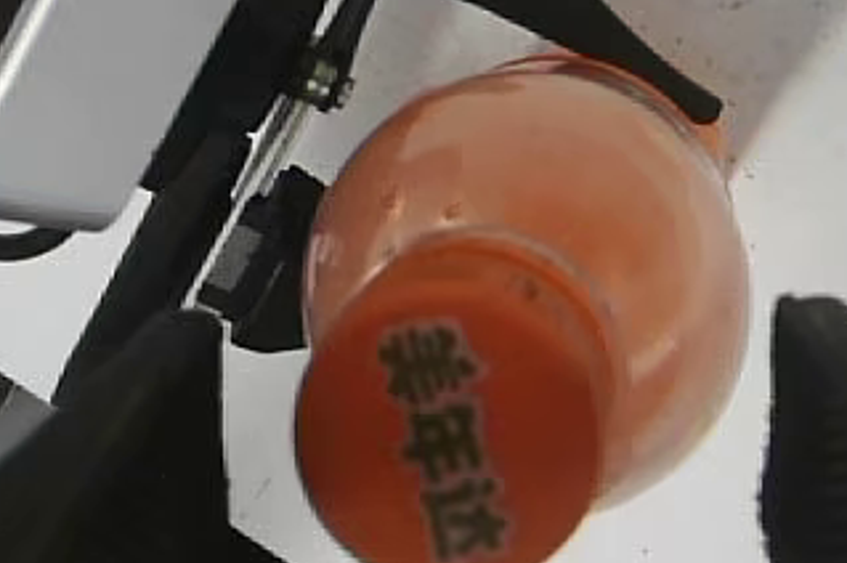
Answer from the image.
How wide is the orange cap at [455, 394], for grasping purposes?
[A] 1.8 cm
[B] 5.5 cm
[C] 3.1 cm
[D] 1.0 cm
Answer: [C] 3.1 cm
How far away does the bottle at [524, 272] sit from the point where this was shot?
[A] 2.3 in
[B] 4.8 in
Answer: [B] 4.8 in
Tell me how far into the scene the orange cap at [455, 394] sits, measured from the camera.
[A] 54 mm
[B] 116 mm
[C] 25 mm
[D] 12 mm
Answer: [B] 116 mm
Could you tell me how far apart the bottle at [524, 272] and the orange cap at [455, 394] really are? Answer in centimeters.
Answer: 1.4 cm.
